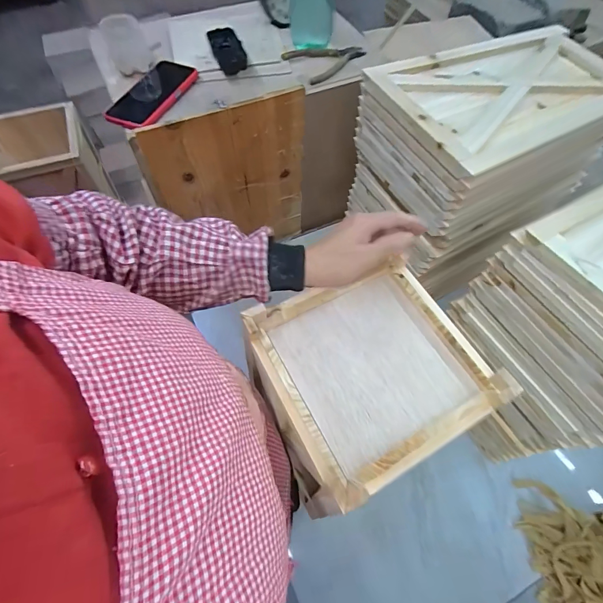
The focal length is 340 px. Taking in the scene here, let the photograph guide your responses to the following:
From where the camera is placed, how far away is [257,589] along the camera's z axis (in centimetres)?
18.2

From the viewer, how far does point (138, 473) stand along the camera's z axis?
0.161 m

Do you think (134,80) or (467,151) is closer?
(467,151)

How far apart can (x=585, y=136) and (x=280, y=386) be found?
1.842ft

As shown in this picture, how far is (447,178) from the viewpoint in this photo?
425 millimetres

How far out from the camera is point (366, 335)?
0.367 m

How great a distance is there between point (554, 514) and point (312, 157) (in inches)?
32.59

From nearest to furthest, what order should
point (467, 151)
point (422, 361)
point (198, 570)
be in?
point (198, 570)
point (422, 361)
point (467, 151)

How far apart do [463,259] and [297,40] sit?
0.563 meters

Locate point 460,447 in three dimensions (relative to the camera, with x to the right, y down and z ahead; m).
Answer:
(0.276, 0.253, 0.587)

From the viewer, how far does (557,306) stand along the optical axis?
0.375 m

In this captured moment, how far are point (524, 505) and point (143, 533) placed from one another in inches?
27.28

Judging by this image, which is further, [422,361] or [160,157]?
[160,157]

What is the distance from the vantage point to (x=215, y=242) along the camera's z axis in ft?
1.158

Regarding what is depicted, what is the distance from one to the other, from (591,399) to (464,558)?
0.355 metres

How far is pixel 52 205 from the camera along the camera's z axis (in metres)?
0.282

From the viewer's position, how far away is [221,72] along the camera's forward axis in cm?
59.0

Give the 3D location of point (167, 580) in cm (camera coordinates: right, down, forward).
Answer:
(-5.9, 12.2, 14.9)

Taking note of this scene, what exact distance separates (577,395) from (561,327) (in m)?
0.088

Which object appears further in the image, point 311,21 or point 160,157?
point 311,21

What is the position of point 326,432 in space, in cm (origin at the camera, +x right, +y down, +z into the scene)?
(2.3, 12.4, 32.1)

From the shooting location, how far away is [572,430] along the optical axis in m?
0.431

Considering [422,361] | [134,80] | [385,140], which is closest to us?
[422,361]
